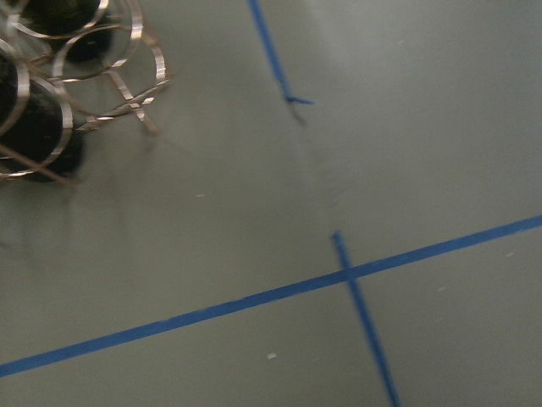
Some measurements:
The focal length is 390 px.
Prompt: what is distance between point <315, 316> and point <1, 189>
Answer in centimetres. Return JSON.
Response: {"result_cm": 31.3}

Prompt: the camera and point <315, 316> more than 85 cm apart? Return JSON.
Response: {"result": false}

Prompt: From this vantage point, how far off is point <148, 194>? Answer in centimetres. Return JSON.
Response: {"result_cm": 36.6}

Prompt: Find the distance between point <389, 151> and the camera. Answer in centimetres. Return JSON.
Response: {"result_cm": 37.3}

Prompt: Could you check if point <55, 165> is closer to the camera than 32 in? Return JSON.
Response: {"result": true}

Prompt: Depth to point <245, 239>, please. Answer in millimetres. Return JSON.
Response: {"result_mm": 359}

